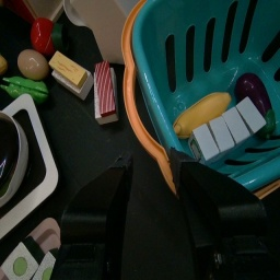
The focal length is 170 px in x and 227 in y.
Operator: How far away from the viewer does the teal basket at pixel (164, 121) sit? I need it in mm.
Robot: Roughly 151 millimeters from the viewpoint.
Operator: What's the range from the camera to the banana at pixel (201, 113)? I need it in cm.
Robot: Around 25.5 centimeters.
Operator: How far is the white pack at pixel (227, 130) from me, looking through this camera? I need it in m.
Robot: It's 0.235 meters away.
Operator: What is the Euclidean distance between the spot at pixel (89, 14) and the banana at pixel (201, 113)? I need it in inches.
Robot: Best guess: 8.2 inches.
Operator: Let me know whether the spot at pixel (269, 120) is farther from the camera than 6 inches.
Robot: yes
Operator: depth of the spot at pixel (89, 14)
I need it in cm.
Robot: Maybe 26.7 centimeters.
